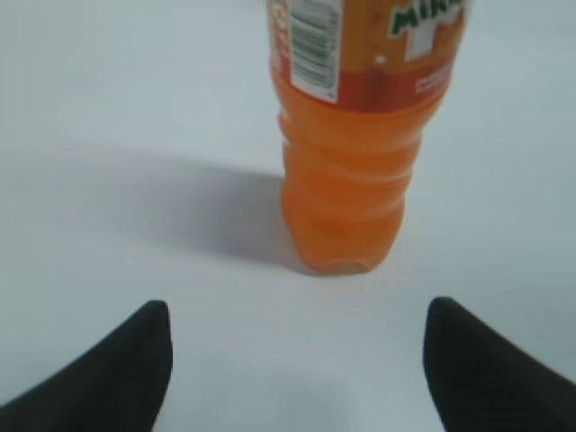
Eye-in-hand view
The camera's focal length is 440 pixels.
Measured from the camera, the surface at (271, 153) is 26.2 cm away.
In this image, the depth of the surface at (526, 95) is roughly 28.6 cm.
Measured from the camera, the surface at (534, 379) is 8.0 cm away.
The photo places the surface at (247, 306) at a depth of 20.5 cm.
